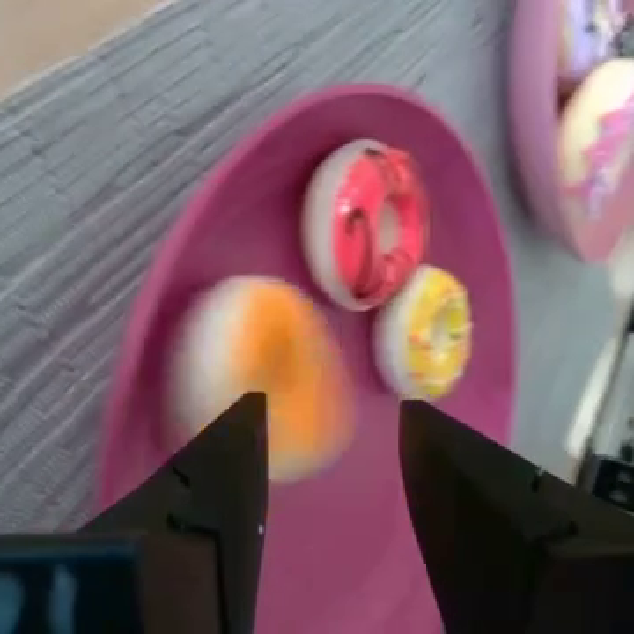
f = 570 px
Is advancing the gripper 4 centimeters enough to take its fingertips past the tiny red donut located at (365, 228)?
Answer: no
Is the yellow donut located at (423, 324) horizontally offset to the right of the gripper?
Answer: yes
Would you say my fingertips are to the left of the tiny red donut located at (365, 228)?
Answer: yes
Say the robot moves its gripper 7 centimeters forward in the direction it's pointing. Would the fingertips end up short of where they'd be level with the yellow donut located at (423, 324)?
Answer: yes
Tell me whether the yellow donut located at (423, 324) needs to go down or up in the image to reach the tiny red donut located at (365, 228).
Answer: up
